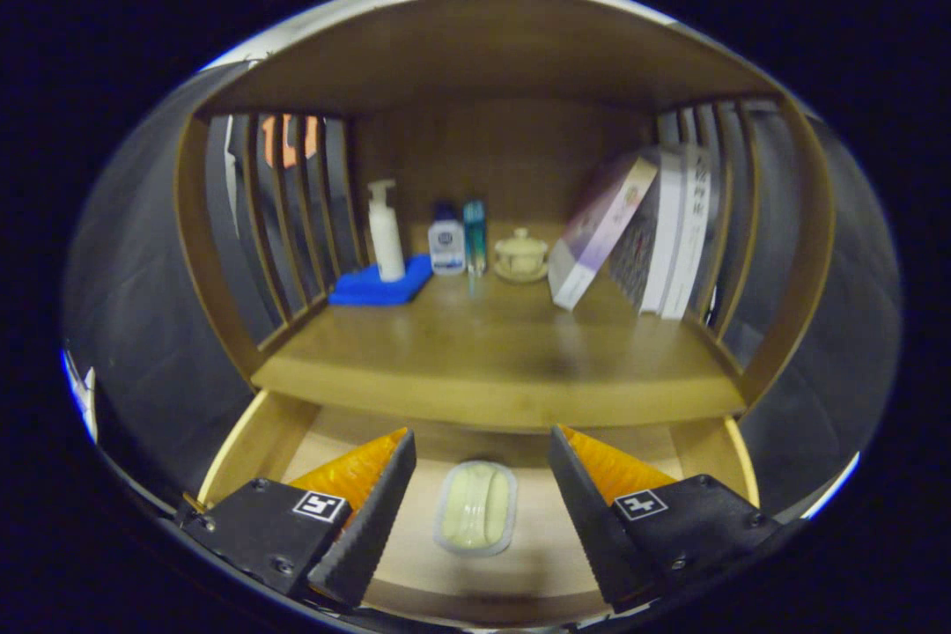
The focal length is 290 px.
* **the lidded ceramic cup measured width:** 80 mm
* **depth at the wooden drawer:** 231 mm
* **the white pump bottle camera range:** 419 mm
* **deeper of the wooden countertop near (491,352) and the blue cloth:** the blue cloth
